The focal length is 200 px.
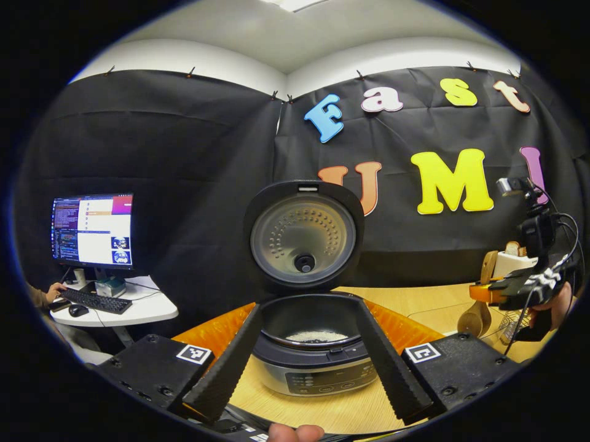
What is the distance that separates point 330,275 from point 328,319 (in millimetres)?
114

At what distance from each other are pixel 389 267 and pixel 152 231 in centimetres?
104.2

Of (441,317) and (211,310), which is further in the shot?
(211,310)

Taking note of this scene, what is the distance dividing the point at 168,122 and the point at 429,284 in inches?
56.28

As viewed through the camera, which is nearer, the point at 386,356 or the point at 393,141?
the point at 386,356

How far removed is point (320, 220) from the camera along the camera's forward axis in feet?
1.082

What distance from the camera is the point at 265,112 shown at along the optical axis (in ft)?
3.538

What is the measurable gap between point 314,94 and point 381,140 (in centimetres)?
63.6

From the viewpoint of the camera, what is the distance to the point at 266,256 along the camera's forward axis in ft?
1.116

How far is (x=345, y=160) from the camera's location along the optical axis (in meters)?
0.865

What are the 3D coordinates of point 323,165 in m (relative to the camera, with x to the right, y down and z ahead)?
(0.141, -0.321, 0.944)

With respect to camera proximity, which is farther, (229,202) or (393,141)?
(229,202)

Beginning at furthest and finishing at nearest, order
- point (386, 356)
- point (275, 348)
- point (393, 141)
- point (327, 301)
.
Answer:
point (393, 141) > point (327, 301) > point (275, 348) > point (386, 356)

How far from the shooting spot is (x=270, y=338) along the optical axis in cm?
20.8

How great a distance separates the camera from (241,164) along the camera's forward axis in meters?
0.988

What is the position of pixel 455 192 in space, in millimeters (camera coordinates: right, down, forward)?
(592, -125, 540)

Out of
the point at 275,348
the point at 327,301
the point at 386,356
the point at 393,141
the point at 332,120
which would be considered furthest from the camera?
the point at 332,120

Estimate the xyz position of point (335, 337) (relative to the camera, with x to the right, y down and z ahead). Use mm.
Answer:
(78, 273, 326)

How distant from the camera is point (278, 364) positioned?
15.8cm

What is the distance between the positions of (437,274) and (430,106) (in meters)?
0.838

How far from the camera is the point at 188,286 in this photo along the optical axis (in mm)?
792

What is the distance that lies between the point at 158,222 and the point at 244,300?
63.4 cm

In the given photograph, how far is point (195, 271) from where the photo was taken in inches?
32.32
